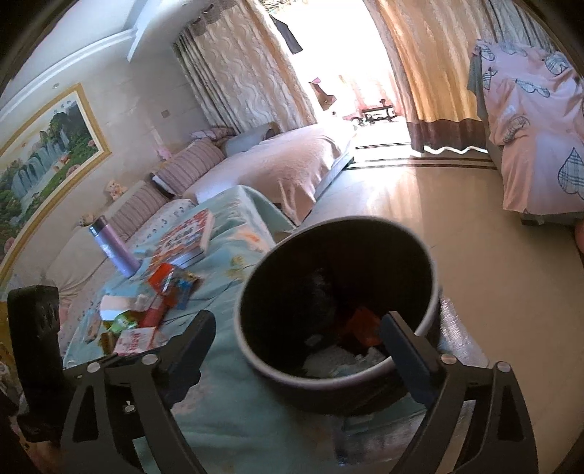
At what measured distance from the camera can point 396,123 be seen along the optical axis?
227.8 centimetres

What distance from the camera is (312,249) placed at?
28.8cm

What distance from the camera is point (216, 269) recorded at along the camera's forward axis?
341mm

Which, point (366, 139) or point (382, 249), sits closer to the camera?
point (382, 249)

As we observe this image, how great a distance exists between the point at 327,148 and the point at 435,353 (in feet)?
4.704

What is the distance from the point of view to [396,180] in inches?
50.16

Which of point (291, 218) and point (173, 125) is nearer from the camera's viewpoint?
point (291, 218)

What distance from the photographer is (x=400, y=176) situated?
1299 millimetres

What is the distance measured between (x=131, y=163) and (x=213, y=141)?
3.146 feet

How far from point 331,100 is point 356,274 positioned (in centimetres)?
325.3

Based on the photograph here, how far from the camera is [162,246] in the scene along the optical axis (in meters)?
0.466

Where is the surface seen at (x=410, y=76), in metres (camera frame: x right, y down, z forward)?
(0.787, -1.209, 1.057)

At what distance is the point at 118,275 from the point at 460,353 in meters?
0.965

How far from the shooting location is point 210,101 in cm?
212.6

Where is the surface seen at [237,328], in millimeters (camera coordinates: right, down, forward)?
(-55, 73, 198)

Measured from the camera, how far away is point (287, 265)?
0.936 feet

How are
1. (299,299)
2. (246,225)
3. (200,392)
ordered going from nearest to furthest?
(200,392)
(299,299)
(246,225)

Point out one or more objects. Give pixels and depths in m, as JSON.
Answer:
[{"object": "purple flask", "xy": [112, 251], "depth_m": 0.466}, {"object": "pink sofa", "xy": [277, 164], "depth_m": 1.149}]
